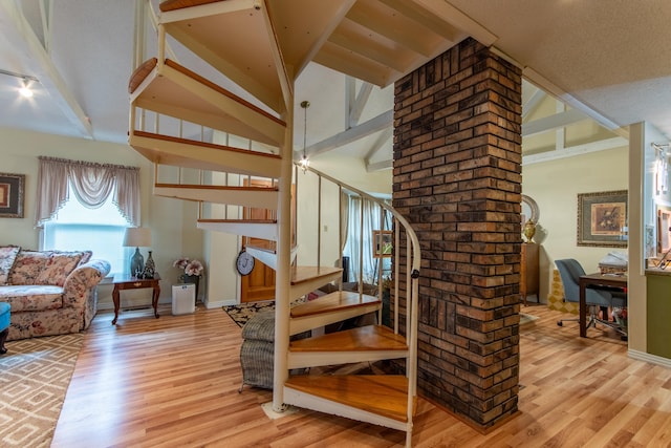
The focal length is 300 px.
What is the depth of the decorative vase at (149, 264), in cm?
428.9
